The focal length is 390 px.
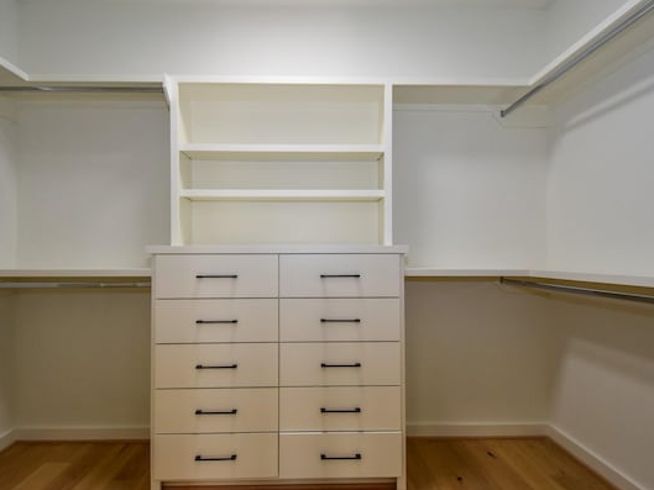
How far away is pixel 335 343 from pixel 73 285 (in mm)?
1302

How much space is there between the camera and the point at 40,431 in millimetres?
2139

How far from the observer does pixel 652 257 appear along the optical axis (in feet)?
5.39

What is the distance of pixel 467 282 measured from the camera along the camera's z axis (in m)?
2.33

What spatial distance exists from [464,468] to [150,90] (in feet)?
8.18

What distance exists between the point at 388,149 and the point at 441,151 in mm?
550

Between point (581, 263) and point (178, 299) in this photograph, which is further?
point (581, 263)

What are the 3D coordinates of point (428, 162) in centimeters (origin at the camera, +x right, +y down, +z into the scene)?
(60, -49, 234)

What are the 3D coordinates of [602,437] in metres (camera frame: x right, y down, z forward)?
(1.31, 0.92, 1.91)

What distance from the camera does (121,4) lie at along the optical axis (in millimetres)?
2176

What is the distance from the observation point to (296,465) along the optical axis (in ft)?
5.53

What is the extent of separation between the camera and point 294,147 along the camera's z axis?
6.35ft

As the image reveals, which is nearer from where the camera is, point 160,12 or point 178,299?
point 178,299

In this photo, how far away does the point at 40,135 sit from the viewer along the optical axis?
2.17 metres

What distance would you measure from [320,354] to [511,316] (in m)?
1.28

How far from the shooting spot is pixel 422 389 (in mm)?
2315

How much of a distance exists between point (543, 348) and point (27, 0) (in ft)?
11.8

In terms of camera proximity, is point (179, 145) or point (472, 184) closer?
point (179, 145)

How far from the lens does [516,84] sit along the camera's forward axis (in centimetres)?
202

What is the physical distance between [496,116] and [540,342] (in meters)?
1.36

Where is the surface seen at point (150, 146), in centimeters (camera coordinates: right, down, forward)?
(-104, -58, 223)
